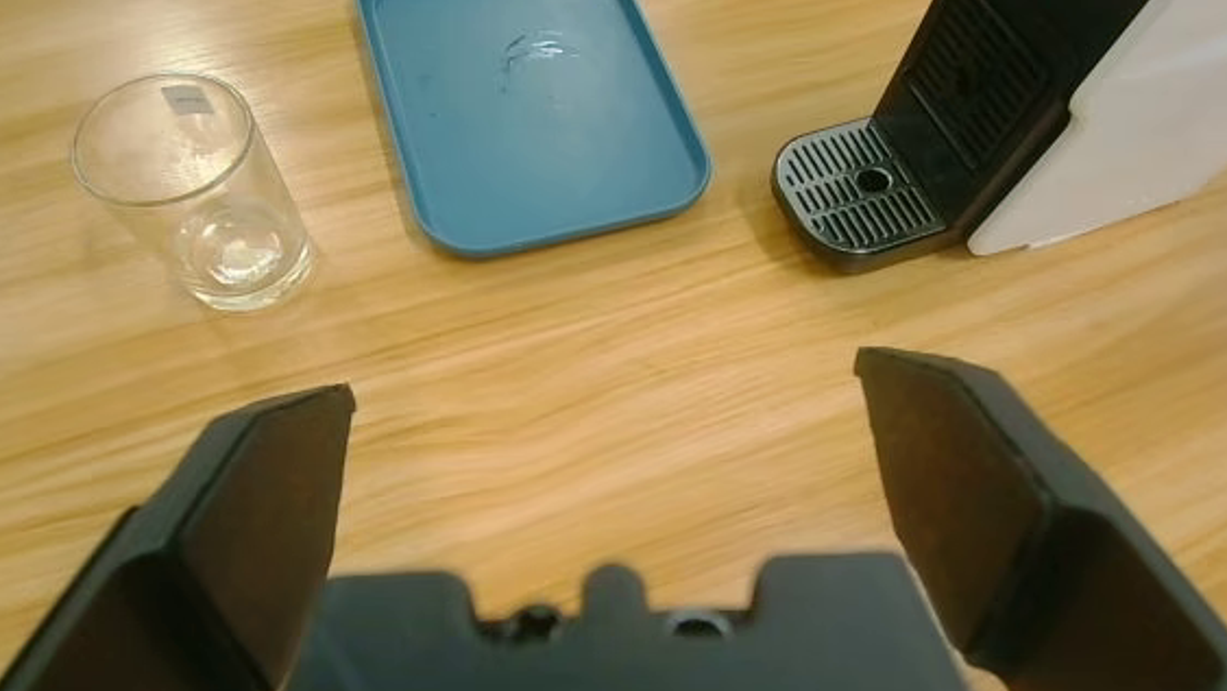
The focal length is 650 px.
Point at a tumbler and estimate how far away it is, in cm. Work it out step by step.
Pixel: (195, 197)
Endpoints: (145, 245), (260, 133)
Apparent span = √((260 - 145)² + (245 - 133)²) = 161 px
True span ≈ 6.8 cm
Depth = focal length × true span / apparent span = 650 × 6.8 / 161 = 27.5 cm
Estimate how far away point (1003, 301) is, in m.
0.360
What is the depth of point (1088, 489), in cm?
7.2
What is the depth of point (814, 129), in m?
0.398
